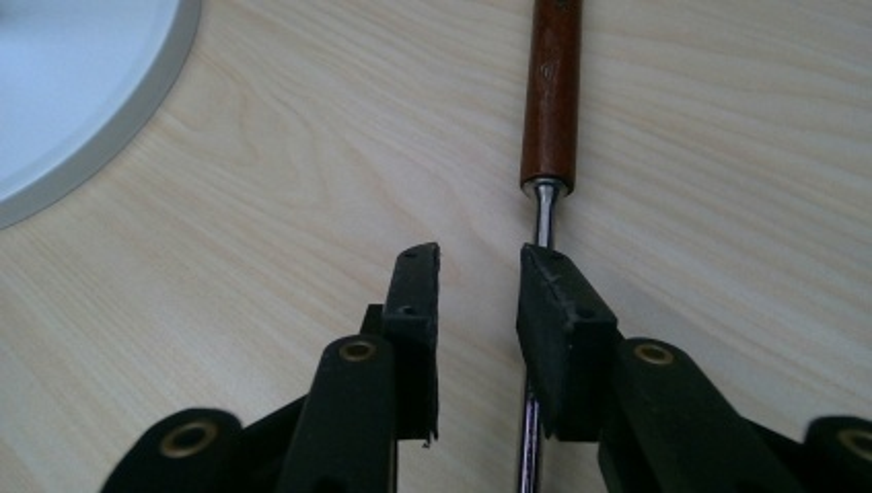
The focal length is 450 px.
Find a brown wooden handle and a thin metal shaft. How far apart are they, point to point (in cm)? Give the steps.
Brown wooden handle: at (552, 85), depth ≈ 14.9 cm
Thin metal shaft: at (546, 187), depth ≈ 14.0 cm
Offset across the image ≈ 3.6 cm
Depth offset = 14.9 - 14.0 = 0.9 cm
Distance = √(offset across the image² + depth offset²) = √(3.6² + 0.9²) = 3.7 cm
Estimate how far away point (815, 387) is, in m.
0.12
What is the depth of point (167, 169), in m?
0.18
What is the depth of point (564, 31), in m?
0.15
